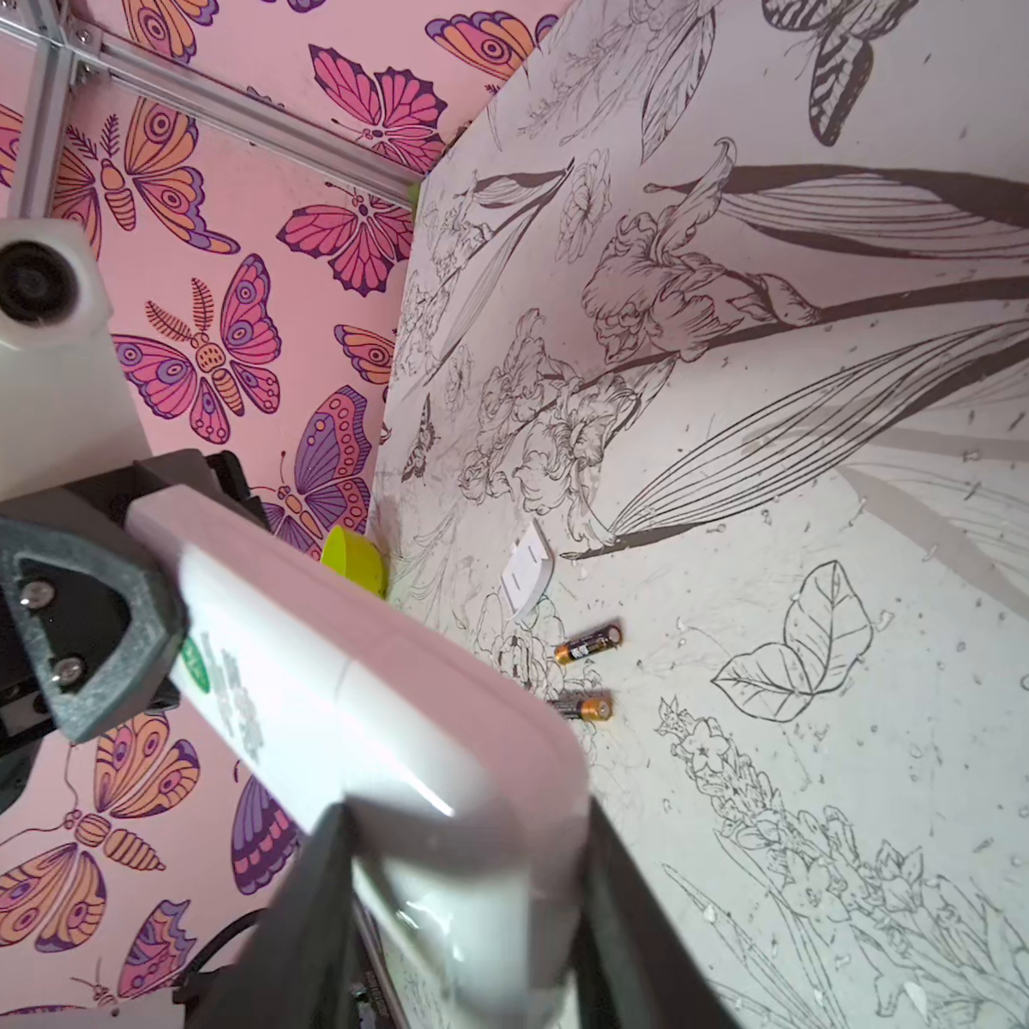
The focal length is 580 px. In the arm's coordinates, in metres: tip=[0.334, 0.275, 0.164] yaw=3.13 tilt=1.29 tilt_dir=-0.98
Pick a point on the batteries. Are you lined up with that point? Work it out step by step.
Batteries: at (586, 644)
Going straight down, the gripper lands at: (956, 814)
Gap right in the image ≈ -0.136 m
Gap up in the image ≈ 0.070 m
Image right, in the arm's axes = (cos(yaw), sin(yaw)) = (cos(3.13), sin(3.13)) = (-1.000, 0.012)
Image up, in the arm's axes = (-sin(yaw), cos(yaw)) = (-0.012, -1.000)
Move = gap right × image right + gap up × image up = -0.136 × (-1.000, 0.012) + 0.070 × (-0.012, -1.000) = (0.135, -0.072) m
Goal = tip + move = (0.334, 0.275) + (0.135, -0.072) = (0.469, 0.203) m
Distance to move = √(0.135² + (-0.072)²) = 0.153 m
Lined up (within 0.02 m)? 0.153 ≥ 0.02, so no
